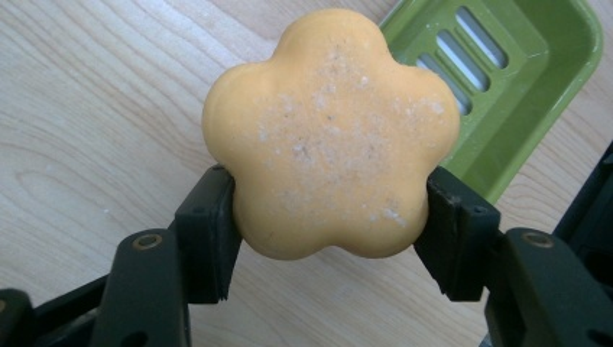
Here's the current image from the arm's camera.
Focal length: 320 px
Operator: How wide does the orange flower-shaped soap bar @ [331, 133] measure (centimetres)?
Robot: About 5.9 cm.
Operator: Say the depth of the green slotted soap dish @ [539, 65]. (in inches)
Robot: It's about 6.9 in away.
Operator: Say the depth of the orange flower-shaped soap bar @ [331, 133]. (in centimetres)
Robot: 7.0 cm or so.
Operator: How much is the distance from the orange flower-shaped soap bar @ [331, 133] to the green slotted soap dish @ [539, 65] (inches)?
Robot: They're about 6.7 in apart.
